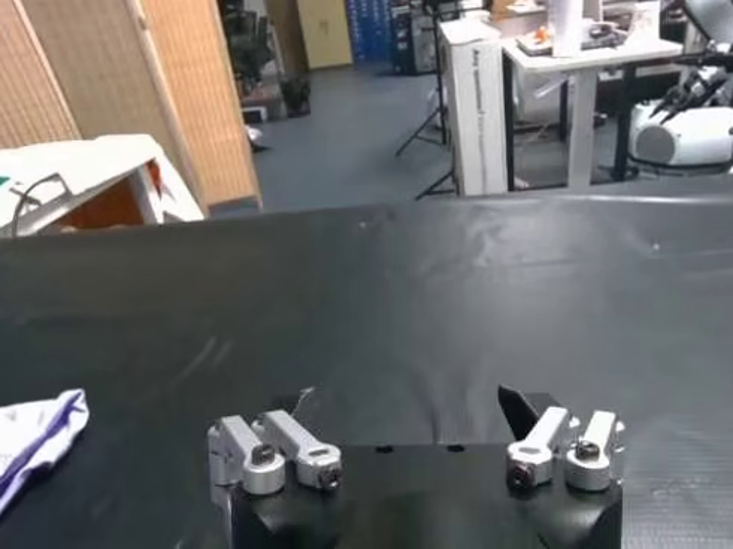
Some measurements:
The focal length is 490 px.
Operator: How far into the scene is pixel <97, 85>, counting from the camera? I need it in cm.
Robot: 211.4cm
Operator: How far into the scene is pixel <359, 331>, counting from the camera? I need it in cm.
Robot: 38.3cm
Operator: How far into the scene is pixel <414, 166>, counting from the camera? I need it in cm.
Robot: 312.1cm
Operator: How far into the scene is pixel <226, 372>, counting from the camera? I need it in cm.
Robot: 36.7cm
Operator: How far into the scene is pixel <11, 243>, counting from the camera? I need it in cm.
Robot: 68.0cm
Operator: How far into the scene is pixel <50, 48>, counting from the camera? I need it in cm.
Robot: 207.4cm
